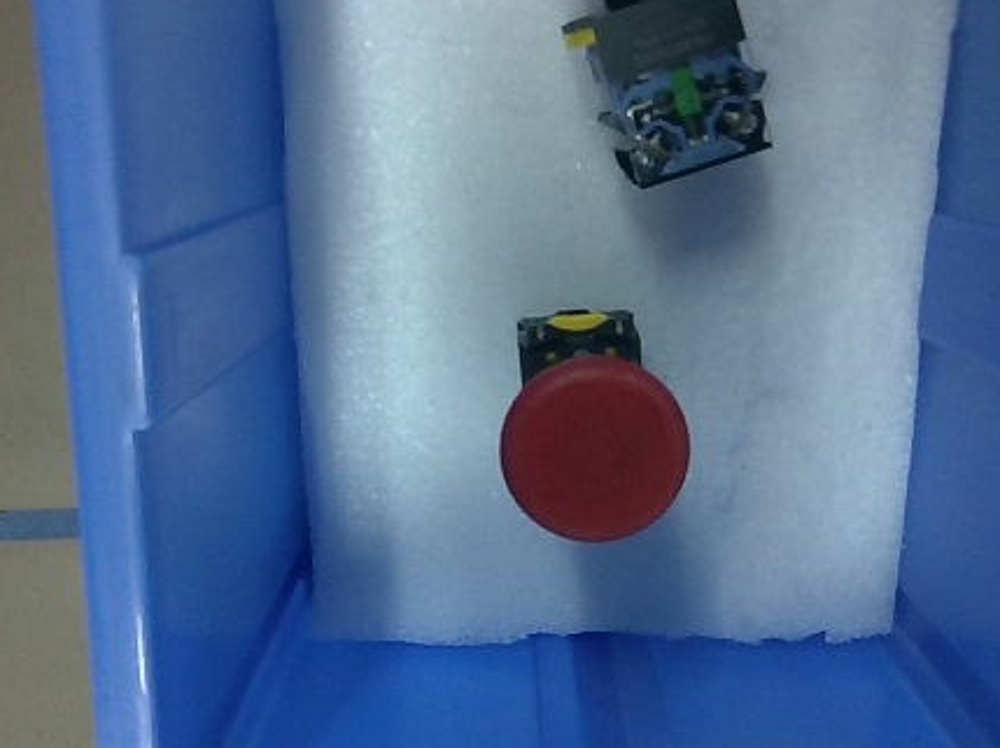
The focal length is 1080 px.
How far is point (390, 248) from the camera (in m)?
0.282
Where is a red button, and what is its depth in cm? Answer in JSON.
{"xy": [595, 448], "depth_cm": 21.4}
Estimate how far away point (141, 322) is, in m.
0.188
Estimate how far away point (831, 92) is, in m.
0.274
